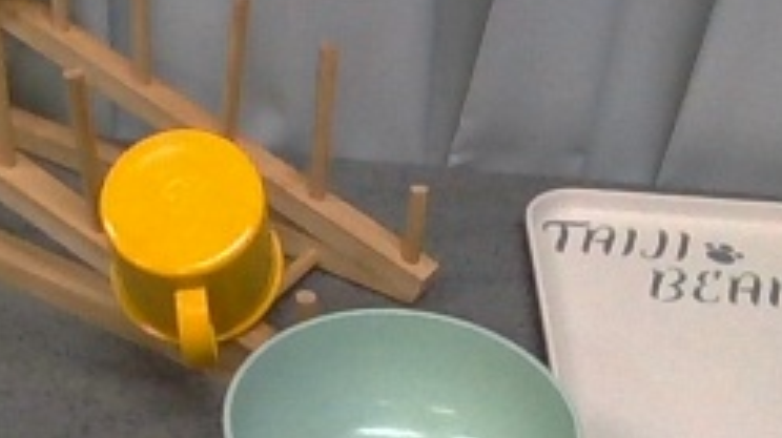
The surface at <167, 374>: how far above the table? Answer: 0 mm
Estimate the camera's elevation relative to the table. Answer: 364 mm
